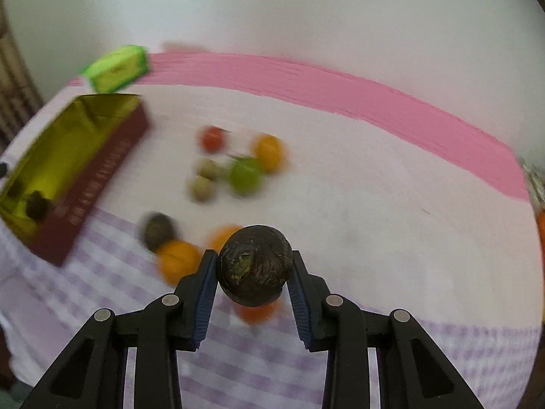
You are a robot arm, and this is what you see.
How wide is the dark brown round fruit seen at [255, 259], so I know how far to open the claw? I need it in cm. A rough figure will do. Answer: Maybe 3 cm.
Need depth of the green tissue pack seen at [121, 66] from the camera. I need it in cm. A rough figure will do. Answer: I'd say 35 cm.
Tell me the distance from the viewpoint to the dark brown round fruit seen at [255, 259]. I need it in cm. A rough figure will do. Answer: It's 10 cm away.
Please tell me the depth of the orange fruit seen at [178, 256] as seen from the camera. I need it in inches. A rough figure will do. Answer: Its depth is about 7 in.
